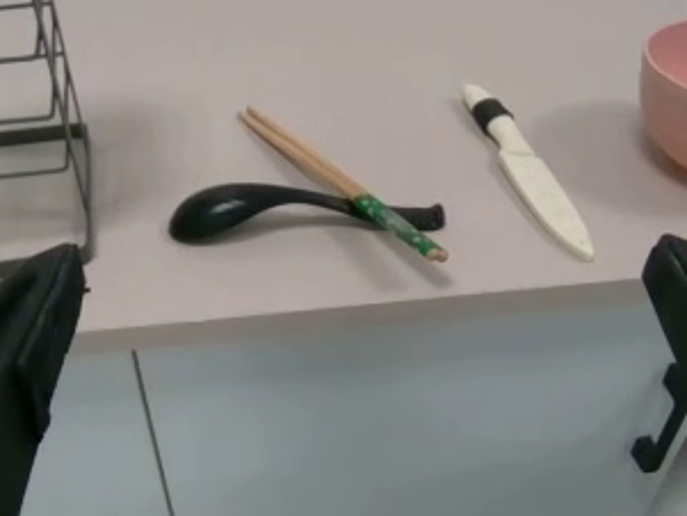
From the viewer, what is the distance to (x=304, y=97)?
0.593m

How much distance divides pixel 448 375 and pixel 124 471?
221mm

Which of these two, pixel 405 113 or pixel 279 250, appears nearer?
pixel 279 250

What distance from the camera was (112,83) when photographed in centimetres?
60.6

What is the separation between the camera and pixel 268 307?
0.399 meters

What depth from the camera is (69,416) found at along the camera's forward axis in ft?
1.438

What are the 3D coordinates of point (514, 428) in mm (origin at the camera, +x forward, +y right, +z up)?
(518, 119, -119)

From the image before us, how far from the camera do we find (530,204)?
473mm

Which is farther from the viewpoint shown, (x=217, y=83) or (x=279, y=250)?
(x=217, y=83)

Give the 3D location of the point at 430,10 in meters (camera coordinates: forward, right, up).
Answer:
(0.745, 0.083, 0.240)

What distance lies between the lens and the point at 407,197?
1.590ft

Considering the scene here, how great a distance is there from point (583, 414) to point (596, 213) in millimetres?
146

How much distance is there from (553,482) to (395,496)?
12.7cm

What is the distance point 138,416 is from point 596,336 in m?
0.288

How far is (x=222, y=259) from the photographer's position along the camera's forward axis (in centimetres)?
42.9

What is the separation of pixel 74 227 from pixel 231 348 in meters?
0.125

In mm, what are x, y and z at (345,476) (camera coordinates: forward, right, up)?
(522, 1, -155)

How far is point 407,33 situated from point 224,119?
22.5 cm

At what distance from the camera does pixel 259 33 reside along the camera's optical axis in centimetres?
69.2

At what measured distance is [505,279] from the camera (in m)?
0.420

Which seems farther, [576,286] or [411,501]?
[411,501]
